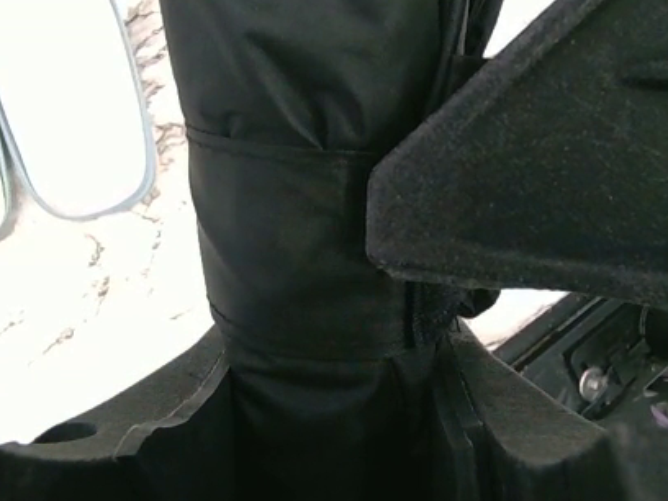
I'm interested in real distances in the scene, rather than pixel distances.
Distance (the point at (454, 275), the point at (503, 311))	42.6cm
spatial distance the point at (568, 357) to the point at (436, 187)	47.1cm
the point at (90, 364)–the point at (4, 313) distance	5.5cm
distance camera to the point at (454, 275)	8.3cm
